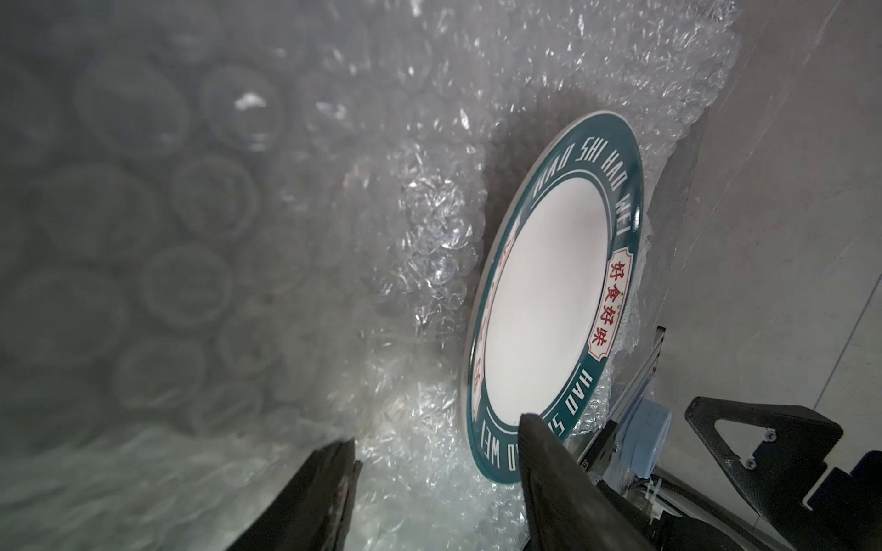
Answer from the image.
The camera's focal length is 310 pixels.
Let me know the depth of the bubble wrap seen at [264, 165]. Answer in inches. Return JSON.
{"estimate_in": 2.5}
Tell me the sideways offset of the bubble wrap relative to the end effector. Answer in inches. Return JSON. Use signs: + is left.
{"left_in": 1.4}
How far left or right of the fingertips is the plate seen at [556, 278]? Answer in inches. Return JSON. Count left as positive.
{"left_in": -2.5}
